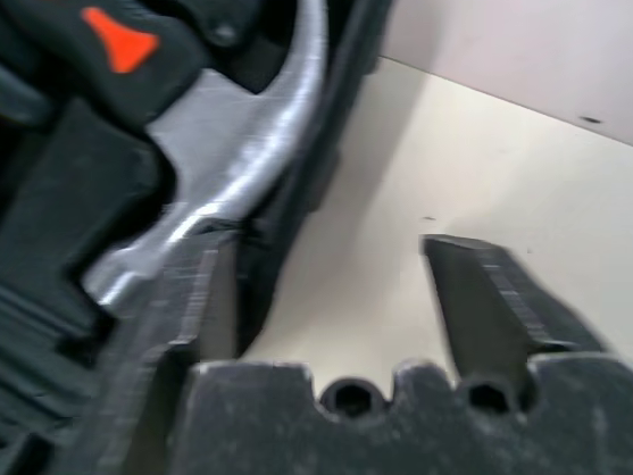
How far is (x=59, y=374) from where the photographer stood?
0.102 meters

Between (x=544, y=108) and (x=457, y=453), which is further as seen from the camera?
(x=544, y=108)

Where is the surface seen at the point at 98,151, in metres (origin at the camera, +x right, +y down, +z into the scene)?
(-0.056, -0.022, 0.113)

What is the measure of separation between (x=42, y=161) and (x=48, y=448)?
71 millimetres

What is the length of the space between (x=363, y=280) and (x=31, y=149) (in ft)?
0.325

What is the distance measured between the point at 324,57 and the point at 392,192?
1.62 inches

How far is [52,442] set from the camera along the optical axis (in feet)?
0.334

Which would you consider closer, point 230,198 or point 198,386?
point 198,386

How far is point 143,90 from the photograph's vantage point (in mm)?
112

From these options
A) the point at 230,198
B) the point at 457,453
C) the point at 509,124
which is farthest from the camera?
the point at 509,124

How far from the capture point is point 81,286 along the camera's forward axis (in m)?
0.109

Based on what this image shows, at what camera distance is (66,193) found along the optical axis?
11.2 cm

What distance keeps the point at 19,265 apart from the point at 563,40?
156 millimetres

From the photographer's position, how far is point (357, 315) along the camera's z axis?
0.399ft

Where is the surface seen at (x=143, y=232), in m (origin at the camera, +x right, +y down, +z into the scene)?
(-0.042, -0.001, 0.108)

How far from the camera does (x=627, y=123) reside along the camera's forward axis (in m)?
0.120

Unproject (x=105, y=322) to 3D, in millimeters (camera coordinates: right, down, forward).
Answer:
(-50, 20, 105)

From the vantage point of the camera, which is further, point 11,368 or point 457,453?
point 11,368

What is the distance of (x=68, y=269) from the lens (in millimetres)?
108

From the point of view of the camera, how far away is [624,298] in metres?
0.114

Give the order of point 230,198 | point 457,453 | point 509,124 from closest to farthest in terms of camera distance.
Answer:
point 457,453 → point 230,198 → point 509,124

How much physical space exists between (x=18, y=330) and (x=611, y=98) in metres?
0.164

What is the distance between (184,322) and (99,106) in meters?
0.079
